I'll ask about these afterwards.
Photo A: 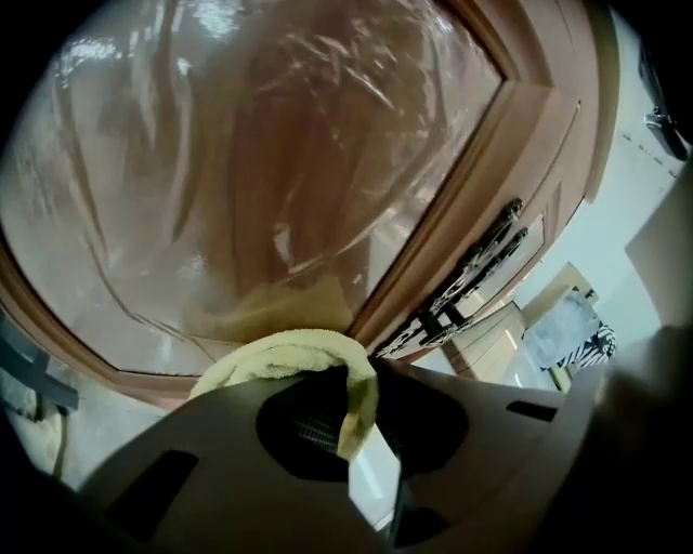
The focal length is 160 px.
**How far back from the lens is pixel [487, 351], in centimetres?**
approx. 75.1 cm

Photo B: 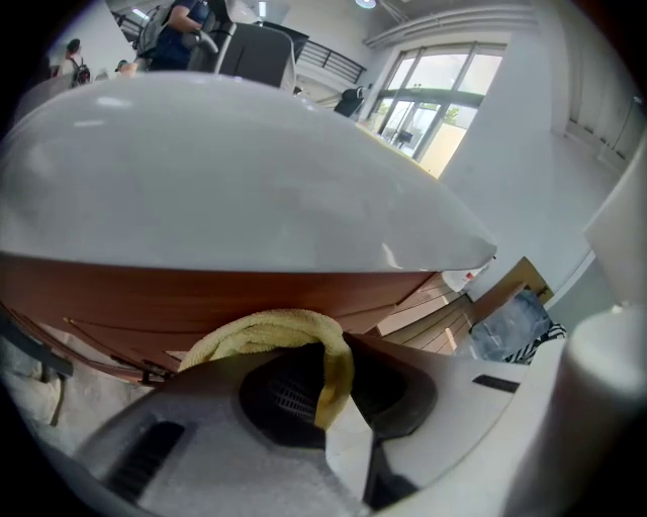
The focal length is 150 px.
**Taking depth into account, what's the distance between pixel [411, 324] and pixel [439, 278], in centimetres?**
approx. 75.5 cm

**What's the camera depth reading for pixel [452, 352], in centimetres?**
approx. 85.8 cm

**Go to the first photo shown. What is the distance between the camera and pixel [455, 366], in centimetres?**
approx. 67.6 cm

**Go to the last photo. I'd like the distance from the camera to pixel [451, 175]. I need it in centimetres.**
approx. 180.9 cm

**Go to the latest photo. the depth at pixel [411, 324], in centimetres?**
approx. 90.2 cm

